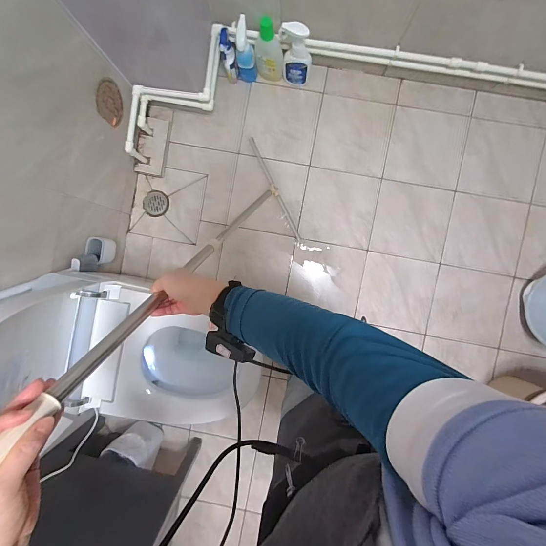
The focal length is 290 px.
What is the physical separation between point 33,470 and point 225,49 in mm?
1218

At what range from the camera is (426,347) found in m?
1.133

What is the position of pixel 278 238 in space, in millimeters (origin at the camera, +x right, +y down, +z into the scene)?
(23, -140, 1162)

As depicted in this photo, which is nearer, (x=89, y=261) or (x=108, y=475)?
(x=89, y=261)

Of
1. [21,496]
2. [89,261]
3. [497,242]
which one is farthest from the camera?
[497,242]

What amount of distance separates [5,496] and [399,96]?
4.614 feet

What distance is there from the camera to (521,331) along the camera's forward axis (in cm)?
106.0

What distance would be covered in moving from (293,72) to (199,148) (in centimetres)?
45.8

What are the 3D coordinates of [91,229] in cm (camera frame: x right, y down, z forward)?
(-63.5, -15.3, 100.3)

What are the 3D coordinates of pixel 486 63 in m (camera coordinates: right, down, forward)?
(0.680, -0.666, 0.911)

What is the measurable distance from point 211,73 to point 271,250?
0.680 m

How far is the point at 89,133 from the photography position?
2.962 ft

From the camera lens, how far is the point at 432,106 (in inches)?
41.83

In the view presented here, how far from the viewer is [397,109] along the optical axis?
1.101 m

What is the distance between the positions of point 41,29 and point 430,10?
1047mm

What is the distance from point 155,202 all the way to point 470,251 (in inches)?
50.30

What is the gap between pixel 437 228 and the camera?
1115mm

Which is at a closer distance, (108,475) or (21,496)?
(21,496)

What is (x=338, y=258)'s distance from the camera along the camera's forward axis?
1.163 m

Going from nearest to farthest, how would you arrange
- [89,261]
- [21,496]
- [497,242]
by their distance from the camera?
[21,496] → [89,261] → [497,242]

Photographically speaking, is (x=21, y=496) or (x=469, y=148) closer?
(x=21, y=496)

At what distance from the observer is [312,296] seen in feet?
3.841

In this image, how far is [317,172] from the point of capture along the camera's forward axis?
1142 mm
